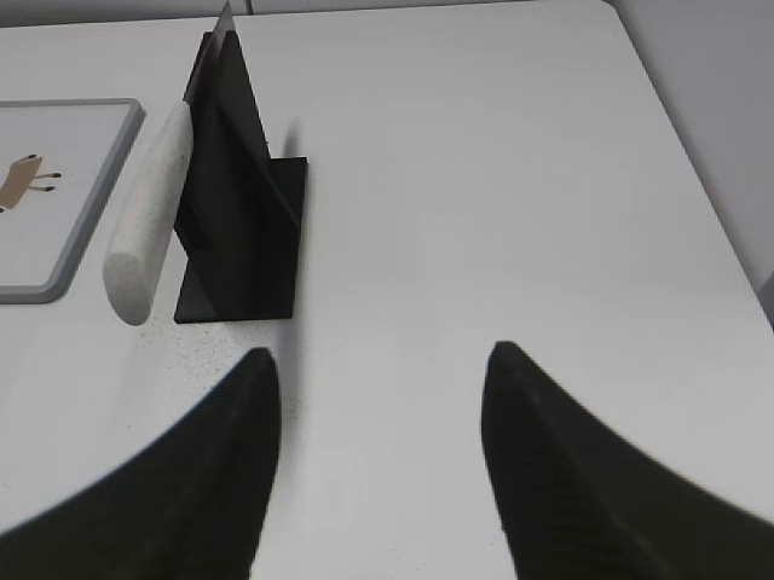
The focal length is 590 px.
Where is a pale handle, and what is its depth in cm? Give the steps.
Position in the image: (146, 222)
Edge pixels: (126, 204), (175, 218)
Apparent size = √((175 - 126)² + (218 - 204)²) = 51 px
Real size ≈ 2.3 cm
Distance from the camera = focal length · real size / apparent size = 590 · 2.3 / 51 = 26.6 cm
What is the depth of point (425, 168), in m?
0.477
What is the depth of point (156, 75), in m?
0.572
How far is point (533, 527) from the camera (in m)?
0.092
